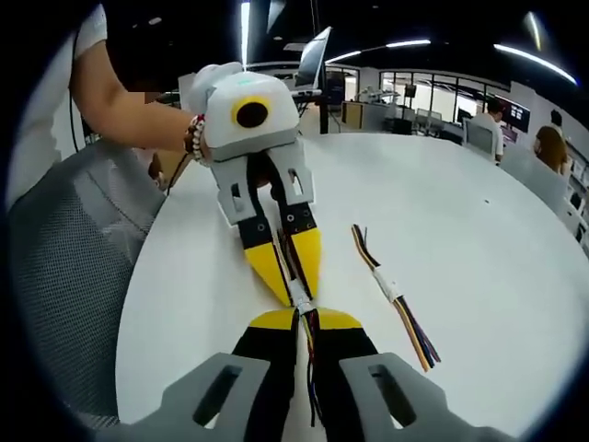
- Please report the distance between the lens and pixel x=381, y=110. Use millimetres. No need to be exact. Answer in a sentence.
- Pixel x=381, y=110 lies at roughly 3963 mm from the camera.
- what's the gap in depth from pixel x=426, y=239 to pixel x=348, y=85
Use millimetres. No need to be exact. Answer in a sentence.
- The extra depth of pixel x=348, y=85 over pixel x=426, y=239 is 4489 mm.
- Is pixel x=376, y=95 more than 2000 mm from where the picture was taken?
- yes
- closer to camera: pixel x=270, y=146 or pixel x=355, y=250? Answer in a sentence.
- Between pixel x=270, y=146 and pixel x=355, y=250, the one closer to the camera is pixel x=270, y=146.
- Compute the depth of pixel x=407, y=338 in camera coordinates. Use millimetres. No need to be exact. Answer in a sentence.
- The distance from the camera to pixel x=407, y=338 is 112 mm.
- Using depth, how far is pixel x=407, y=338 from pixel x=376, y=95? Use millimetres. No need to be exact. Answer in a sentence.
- Pixel x=376, y=95 lies at a distance from pixel x=407, y=338 of about 5571 mm.
